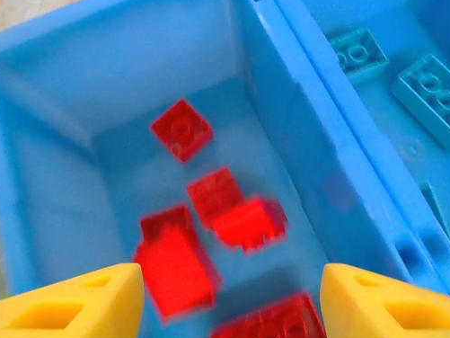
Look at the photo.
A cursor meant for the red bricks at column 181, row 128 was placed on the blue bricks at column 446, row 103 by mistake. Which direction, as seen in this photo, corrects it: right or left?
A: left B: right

A

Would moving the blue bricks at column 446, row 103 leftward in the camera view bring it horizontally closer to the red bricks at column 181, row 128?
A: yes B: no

A

